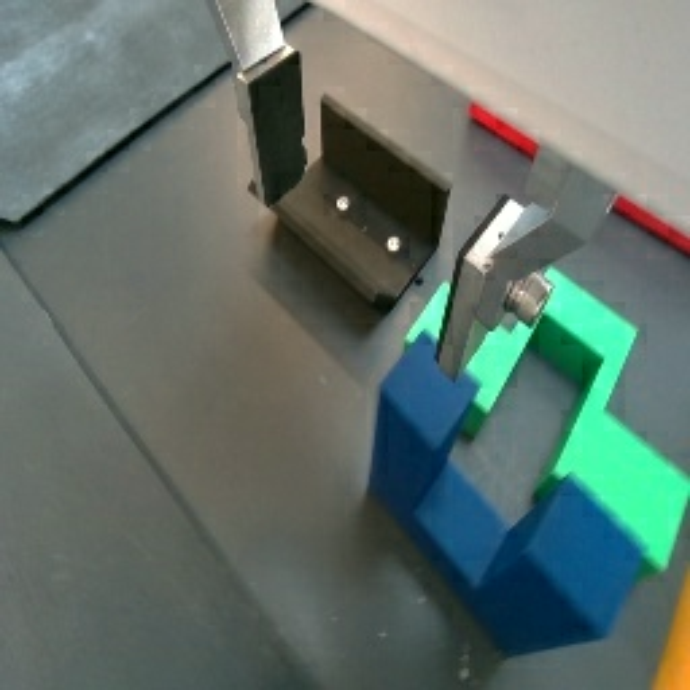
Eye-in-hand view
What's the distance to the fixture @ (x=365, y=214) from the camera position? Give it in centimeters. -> 34.0 cm
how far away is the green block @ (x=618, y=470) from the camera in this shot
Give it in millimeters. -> 229 mm
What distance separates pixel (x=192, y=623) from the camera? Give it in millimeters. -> 201 mm
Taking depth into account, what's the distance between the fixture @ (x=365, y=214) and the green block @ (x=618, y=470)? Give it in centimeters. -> 21.7 cm
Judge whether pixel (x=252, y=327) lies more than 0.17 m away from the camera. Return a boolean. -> True
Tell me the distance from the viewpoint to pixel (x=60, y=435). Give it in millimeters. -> 235 mm
